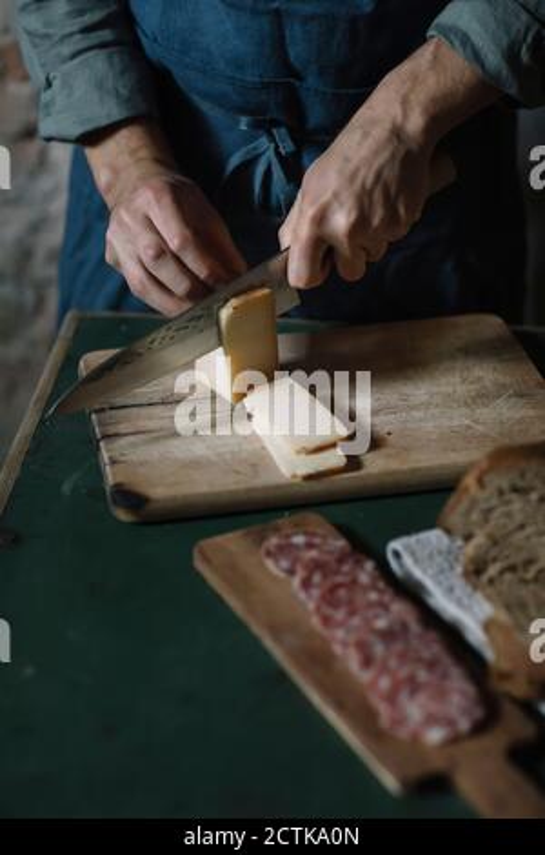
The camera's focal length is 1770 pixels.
Of the pair the kitchen knife located at (195, 328) and the sliced salami located at (378, 637), the one farther out is the kitchen knife.
The spot at pixel (500, 126) sits 1.4 metres from the camera.
Depth-wise, of the spot at pixel (391, 444) and the spot at pixel (447, 704), the nearer is the spot at pixel (447, 704).
Along the camera's viewing axis, the spot at pixel (57, 84) is 1.4 metres out.
The distance separating the kitchen knife located at (195, 328) and the sliced salami located at (378, 637) is roughly 0.3 metres.
